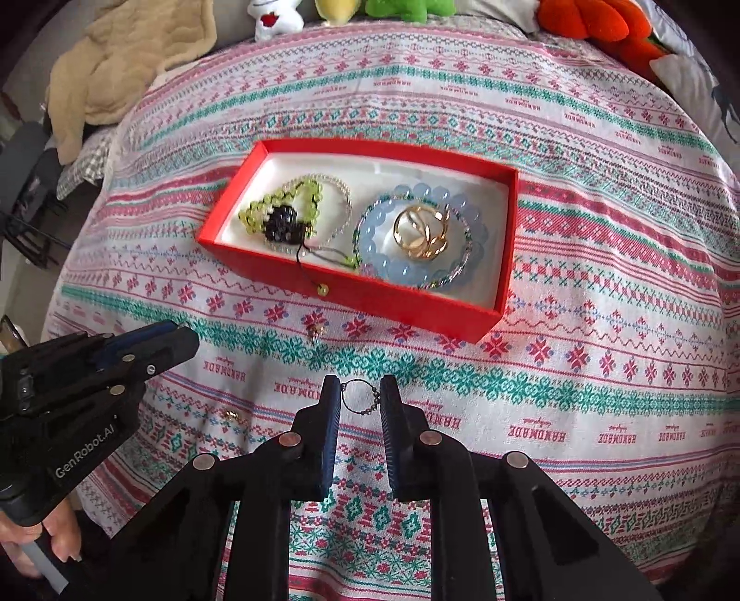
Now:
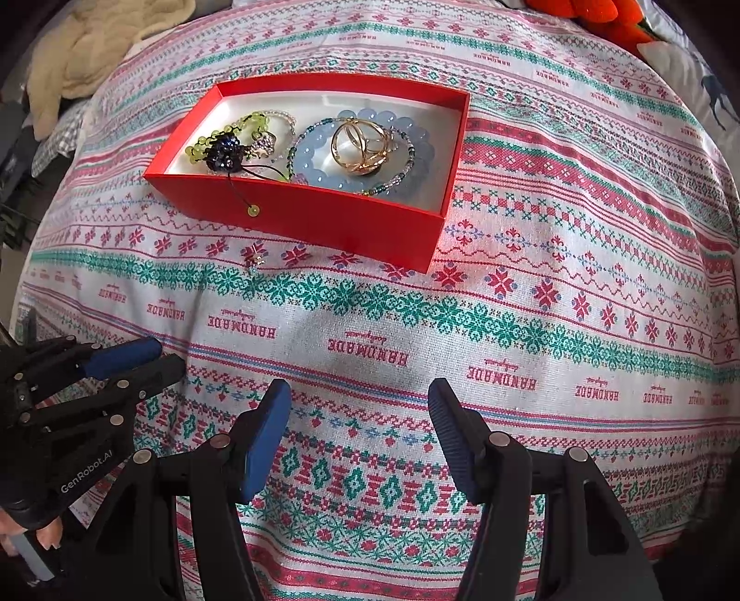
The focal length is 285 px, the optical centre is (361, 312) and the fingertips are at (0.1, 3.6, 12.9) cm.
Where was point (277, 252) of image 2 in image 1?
[338, 323]
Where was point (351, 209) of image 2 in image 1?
[420, 303]
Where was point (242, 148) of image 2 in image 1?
[303, 225]
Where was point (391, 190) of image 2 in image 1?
[453, 281]
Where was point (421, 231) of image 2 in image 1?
[480, 323]
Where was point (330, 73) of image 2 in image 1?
[381, 141]
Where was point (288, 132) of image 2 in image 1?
[344, 202]
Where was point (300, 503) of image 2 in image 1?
[363, 543]
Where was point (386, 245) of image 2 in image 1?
[443, 321]
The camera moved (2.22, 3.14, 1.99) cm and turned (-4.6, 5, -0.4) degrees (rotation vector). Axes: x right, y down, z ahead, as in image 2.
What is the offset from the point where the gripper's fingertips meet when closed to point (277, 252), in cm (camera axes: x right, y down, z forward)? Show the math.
Same point in image 1: (338, 323)
Lens distortion: small
With the camera's turn undone = (338, 323) rotated by (4.6, -5, 0.4) degrees = (313, 300)
Disparity in y = 300 - 252 = 48 px
Pixels from centre = 300 - 312 = -12 px
Depth = (focal length · move down - pixels from centre · move ahead) / disparity = (285 · 3.14 - (-12) · 1.99) / 48 = (894.9 - (-23.88)) / 48 = 918.78 / 48 = 19.1 cm
Right of the camera ≈ -5.9 cm
Down from the camera ≈ -4.2 cm
Offset = (right, down, depth) - fingertips = (-5.9, -4.2, 19.1) - (0.1, 3.6, 12.9) = (-6.0, -7.8, 6.2) cm
Between the fingers? no
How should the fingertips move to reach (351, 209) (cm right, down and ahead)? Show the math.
Same point in image 1: (420, 303)
Lens distortion: small
With the camera's turn undone = (420, 303) rotated by (4.6, -5, 0.4) degrees = (395, 281)
Disparity in y = 281 - 209 = 72 px
Pixels from centre = 281 - 312 = -31 px
Depth = (focal length · move down - pixels from centre · move ahead) / disparity = (285 · 3.14 - (-31) · 1.99) / 72 = (894.9 - (-61.69)) / 72 = 956.59 / 72 = 13.3 cm
Right of the camera ≈ -0.5 cm
Down from the camera ≈ -5.0 cm
Offset = (right, down, depth) - fingertips = (-0.5, -5.0, 13.3) - (0.1, 3.6, 12.9) = (-0.6, -8.6, 0.4) cm
Between the fingers? no
